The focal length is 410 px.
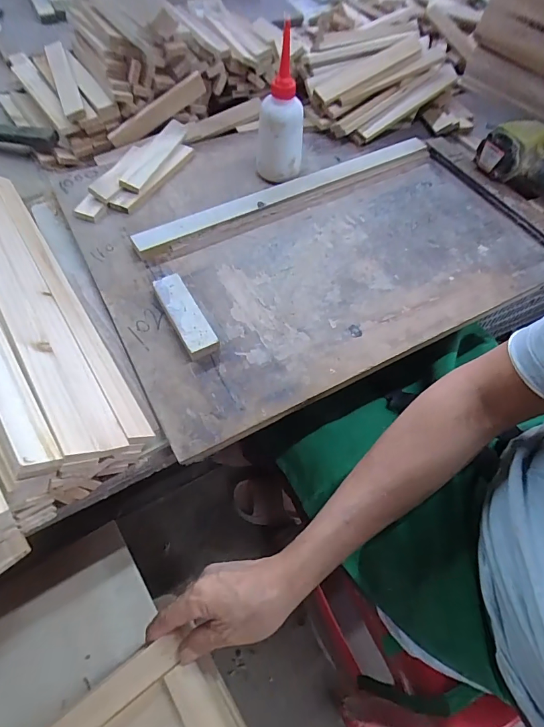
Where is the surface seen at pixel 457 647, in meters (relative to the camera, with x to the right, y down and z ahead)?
(0.170, 0.261, 0.369)

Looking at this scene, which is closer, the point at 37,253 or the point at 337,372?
the point at 337,372

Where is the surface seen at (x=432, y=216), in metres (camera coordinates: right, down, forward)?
(0.221, -0.201, 0.561)

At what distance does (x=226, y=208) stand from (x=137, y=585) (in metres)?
0.50

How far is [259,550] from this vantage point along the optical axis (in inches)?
39.34

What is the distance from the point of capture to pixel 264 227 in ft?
1.72

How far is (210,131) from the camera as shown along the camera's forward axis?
0.64 meters

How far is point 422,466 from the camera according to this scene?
1.085 feet

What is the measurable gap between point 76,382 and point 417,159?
0.57 meters

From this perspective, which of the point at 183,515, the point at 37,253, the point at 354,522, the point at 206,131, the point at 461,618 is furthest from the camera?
the point at 183,515

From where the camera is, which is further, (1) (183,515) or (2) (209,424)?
(1) (183,515)

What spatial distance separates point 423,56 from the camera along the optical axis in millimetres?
667

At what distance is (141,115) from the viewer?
59.7 cm

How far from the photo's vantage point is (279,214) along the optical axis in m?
0.54

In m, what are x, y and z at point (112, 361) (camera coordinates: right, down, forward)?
(-0.161, -0.002, 0.419)

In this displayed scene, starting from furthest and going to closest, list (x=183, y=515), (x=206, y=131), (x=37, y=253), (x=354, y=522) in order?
(x=183, y=515), (x=206, y=131), (x=37, y=253), (x=354, y=522)

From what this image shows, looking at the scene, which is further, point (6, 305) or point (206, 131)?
point (206, 131)

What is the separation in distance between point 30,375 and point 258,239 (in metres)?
0.30

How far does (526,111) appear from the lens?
0.66 m

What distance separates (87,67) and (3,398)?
0.59 metres

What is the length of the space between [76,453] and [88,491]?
2.94 inches

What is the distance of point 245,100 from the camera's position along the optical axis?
655mm

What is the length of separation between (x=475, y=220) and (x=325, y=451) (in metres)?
0.38
